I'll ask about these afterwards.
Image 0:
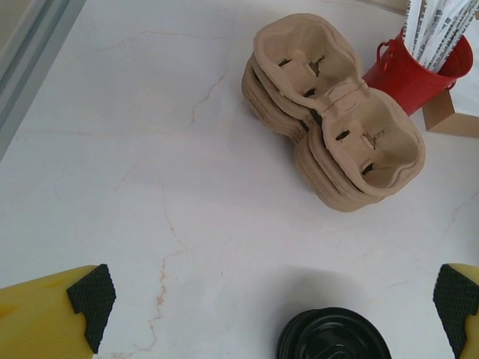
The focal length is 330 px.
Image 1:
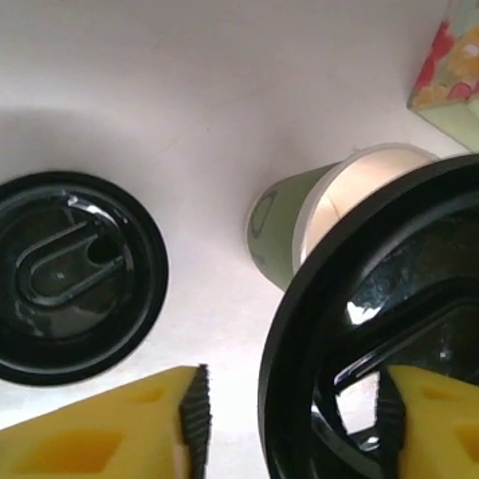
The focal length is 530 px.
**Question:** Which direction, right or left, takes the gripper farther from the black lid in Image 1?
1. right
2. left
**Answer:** 1.

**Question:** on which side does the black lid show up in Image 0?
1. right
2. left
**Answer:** 1.

